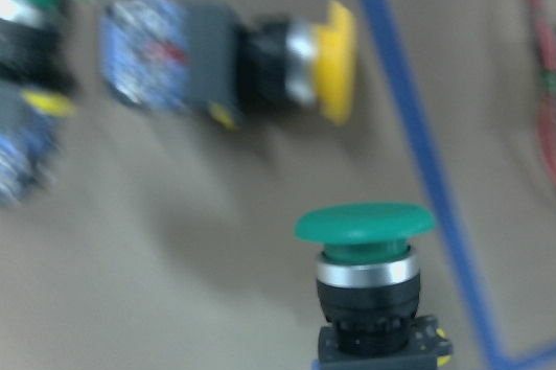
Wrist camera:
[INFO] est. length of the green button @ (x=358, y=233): 0.034 m
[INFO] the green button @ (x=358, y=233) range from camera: 0.128 m
